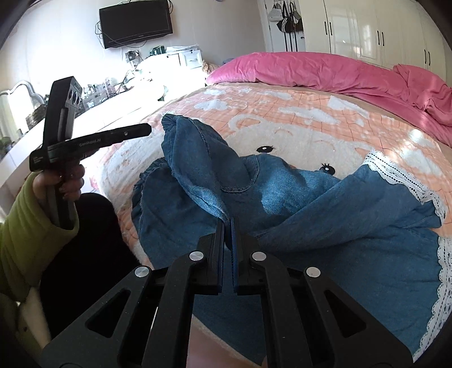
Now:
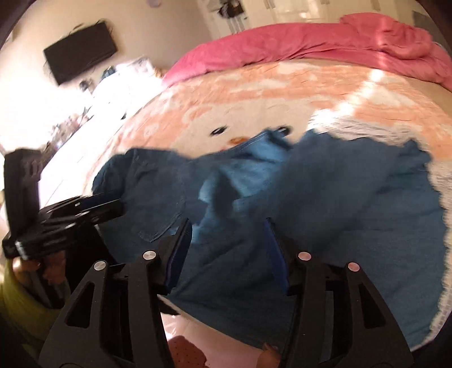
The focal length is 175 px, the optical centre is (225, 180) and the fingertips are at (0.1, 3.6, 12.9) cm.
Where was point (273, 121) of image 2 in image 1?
[318, 157]
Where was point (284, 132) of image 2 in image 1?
[328, 171]
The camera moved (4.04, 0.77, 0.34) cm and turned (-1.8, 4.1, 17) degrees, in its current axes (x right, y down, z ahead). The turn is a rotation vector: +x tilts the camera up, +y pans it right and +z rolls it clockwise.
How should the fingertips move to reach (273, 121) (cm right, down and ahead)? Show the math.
In image 1: (318, 157)
Lens distortion: too large to triangulate
Depth by eye ≈ 27.0 cm
Right of the camera ≈ 7.8 cm
Down from the camera ≈ -9.8 cm
Offset = (right, down, depth) - fingertips = (7.8, -9.8, 27.0) - (0.1, 3.6, 12.9) = (7.7, -13.4, 14.1) cm
Is that point where the fingertips would close? no
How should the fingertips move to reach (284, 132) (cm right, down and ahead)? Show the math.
In image 1: (328, 171)
Lens distortion: too large to triangulate
Depth by eye ≈ 24.1 cm
Right of the camera ≈ 8.7 cm
Down from the camera ≈ -7.2 cm
Offset = (right, down, depth) - fingertips = (8.7, -7.2, 24.1) - (0.1, 3.6, 12.9) = (8.6, -10.8, 11.2) cm
Is that point where the fingertips would close? no
